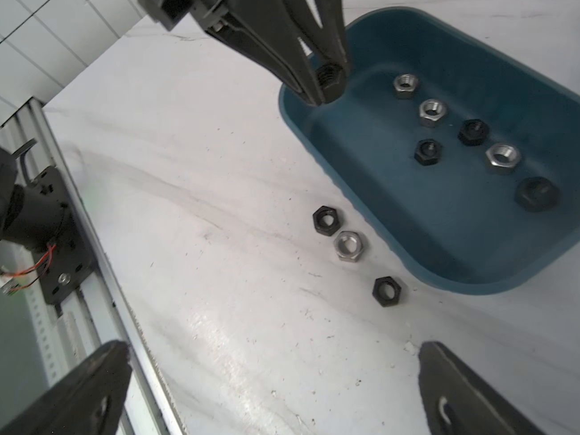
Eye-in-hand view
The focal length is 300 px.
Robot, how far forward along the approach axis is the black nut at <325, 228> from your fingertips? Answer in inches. 6.9 inches
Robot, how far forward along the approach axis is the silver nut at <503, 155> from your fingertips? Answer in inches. 7.5 inches
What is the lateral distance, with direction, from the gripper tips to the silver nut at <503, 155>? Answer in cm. right by 20.3 centimetres
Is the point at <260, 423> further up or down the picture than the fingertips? down
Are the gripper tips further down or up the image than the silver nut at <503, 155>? down
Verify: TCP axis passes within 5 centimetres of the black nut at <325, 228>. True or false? false
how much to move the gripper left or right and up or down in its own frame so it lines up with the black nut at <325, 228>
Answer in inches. right by 1.8 inches / down by 2.8 inches
